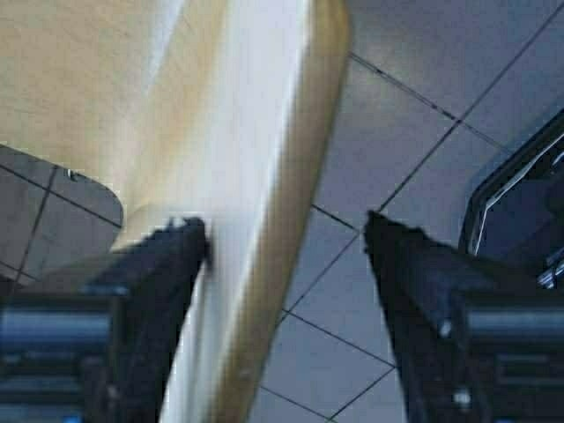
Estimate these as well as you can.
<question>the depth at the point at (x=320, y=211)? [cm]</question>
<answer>109.3 cm from the camera.</answer>
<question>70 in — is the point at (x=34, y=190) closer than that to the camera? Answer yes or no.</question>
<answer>yes</answer>
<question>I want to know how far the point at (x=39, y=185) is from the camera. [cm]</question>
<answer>About 109.3 cm.</answer>
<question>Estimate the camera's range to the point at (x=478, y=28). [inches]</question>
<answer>I'd estimate 33.7 in.</answer>
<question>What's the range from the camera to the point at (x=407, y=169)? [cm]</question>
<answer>Around 101.3 cm.</answer>
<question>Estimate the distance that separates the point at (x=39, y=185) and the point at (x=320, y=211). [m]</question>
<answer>About 0.541 m apart.</answer>
